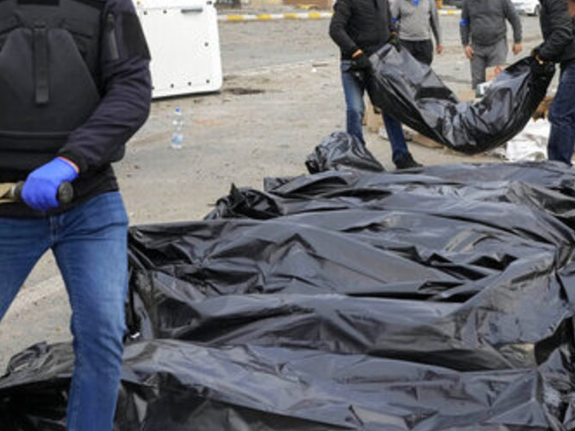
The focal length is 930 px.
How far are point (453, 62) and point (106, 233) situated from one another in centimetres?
1752

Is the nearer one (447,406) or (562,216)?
(447,406)

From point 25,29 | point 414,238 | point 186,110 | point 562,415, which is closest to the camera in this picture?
point 25,29

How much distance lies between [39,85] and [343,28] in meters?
5.56

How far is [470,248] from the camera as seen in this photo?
4.20m

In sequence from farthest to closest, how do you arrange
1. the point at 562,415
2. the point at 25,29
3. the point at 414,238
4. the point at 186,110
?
the point at 186,110 > the point at 414,238 > the point at 562,415 > the point at 25,29

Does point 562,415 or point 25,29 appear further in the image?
point 562,415

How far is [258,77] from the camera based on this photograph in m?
15.2

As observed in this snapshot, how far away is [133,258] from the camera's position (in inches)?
163

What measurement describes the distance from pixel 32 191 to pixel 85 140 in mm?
217

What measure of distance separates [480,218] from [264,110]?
23.1 feet

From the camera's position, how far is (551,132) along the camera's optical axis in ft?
23.2

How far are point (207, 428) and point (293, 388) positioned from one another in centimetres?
30

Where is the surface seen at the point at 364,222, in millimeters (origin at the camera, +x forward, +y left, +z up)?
(4425, -367, -32)

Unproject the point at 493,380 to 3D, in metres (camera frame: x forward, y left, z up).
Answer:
(3.02, -0.66, -0.53)

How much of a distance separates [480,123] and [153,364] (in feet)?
15.4

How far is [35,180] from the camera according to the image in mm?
2298

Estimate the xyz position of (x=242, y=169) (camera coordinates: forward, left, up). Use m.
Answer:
(7.70, 0.37, 0.38)

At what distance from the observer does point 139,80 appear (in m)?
2.54

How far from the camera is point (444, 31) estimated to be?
1220 inches

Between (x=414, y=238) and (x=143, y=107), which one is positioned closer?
(x=143, y=107)

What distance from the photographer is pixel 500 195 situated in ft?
16.3

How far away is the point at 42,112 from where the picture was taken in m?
2.47
